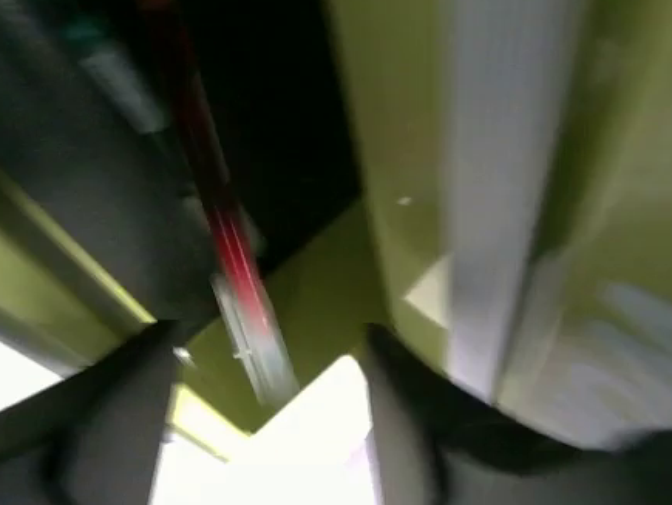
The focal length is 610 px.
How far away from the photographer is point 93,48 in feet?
0.469

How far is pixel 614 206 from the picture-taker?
6.4 centimetres

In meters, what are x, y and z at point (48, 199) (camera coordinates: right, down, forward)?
(-0.083, -0.015, 0.168)

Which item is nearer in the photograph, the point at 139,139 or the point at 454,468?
the point at 454,468

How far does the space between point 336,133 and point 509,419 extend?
0.170 meters

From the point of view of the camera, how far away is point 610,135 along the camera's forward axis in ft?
0.192

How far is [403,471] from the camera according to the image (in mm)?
90

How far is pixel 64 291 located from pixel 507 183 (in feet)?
0.279

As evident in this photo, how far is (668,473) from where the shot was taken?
34mm

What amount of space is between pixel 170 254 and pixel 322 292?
7.7 cm

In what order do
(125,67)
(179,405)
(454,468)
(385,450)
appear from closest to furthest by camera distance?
(454,468) < (385,450) < (125,67) < (179,405)

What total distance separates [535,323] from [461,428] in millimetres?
23

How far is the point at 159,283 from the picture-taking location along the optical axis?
0.224m

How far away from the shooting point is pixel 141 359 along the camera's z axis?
0.368 ft

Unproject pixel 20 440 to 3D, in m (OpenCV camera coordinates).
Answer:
(-0.039, 0.024, 0.072)

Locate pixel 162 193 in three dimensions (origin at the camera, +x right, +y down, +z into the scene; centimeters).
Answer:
(-5.6, -1.9, 19.3)

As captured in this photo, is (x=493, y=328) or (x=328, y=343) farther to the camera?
(x=328, y=343)

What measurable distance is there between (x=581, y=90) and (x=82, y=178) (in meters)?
0.148

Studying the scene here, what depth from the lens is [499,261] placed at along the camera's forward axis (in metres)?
0.089

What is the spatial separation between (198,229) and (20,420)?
0.464 ft

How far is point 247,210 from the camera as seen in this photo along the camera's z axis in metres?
0.232

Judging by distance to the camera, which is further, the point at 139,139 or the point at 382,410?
the point at 139,139

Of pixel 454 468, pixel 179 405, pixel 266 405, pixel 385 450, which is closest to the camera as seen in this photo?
pixel 454 468
